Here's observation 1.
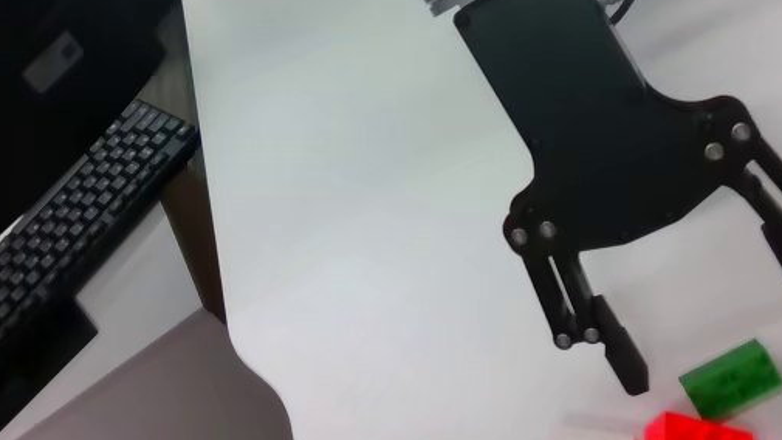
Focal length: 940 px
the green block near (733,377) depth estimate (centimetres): 34
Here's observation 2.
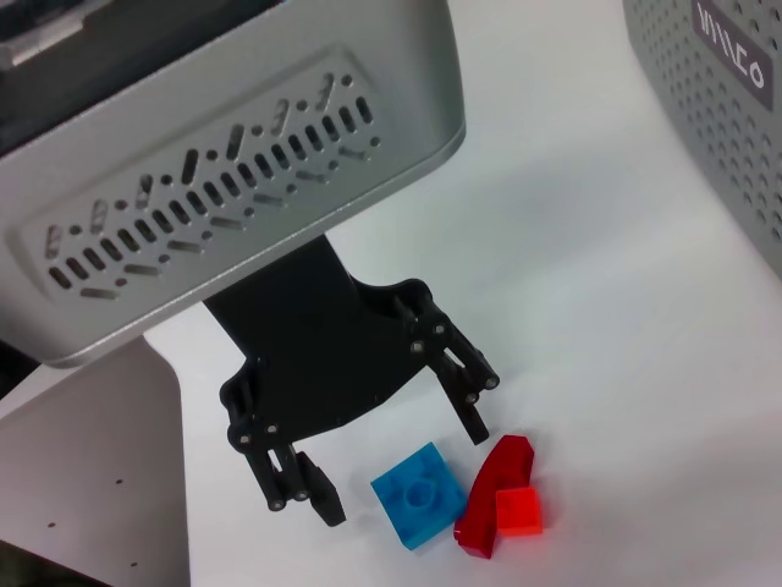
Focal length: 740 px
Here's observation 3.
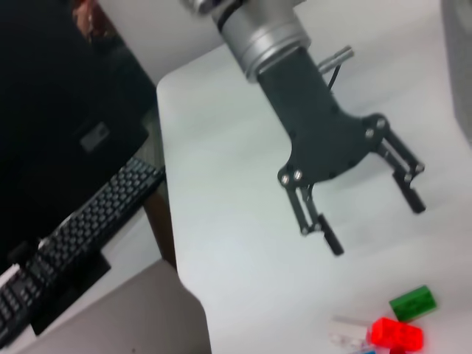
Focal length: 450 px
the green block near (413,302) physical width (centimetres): 2
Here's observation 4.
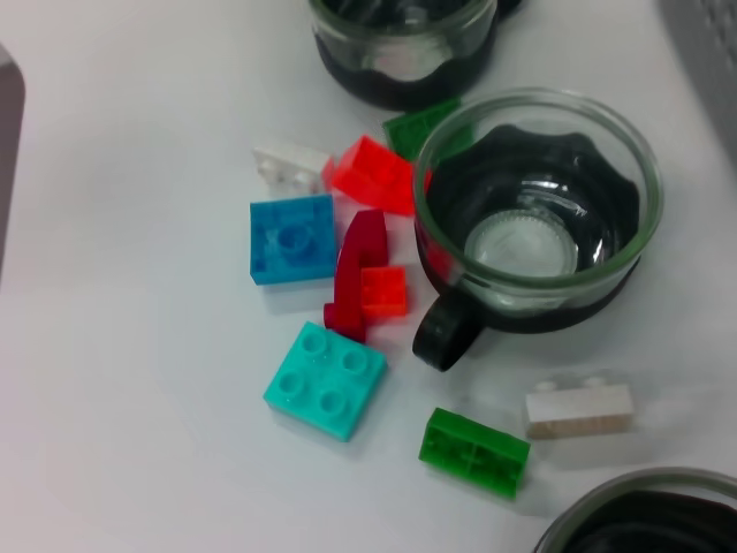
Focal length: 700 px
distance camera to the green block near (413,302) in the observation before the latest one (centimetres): 35
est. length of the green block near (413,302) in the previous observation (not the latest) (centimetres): 3
